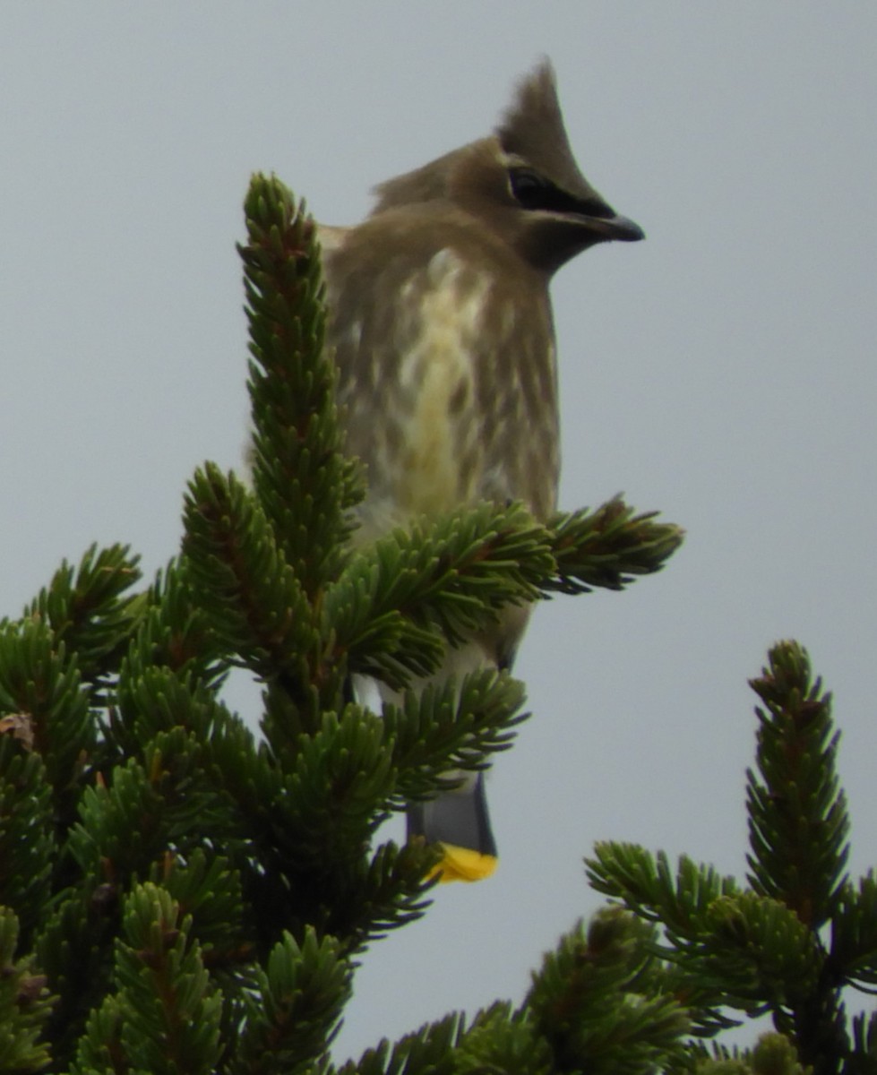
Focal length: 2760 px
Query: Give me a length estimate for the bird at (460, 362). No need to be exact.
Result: 16 cm
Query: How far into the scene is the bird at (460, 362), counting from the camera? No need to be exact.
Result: 52 cm
